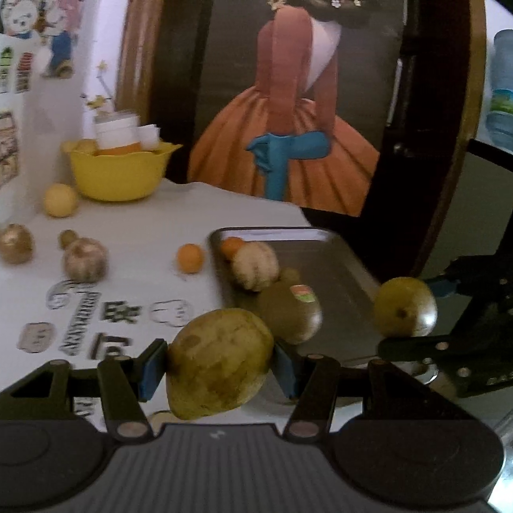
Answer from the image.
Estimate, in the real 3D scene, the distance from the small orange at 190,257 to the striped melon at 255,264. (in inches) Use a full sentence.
The vector from the small orange at 190,257 to the striped melon at 255,264 has a length of 3.0 inches.

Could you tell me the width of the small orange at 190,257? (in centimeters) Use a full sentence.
To grasp the small orange at 190,257, the gripper must open about 3.1 centimeters.

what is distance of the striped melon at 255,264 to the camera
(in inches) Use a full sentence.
Relative to the camera, the striped melon at 255,264 sits at a depth of 12.1 inches.

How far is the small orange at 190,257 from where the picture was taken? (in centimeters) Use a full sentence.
Measured from the camera, the small orange at 190,257 is 33.2 centimeters away.

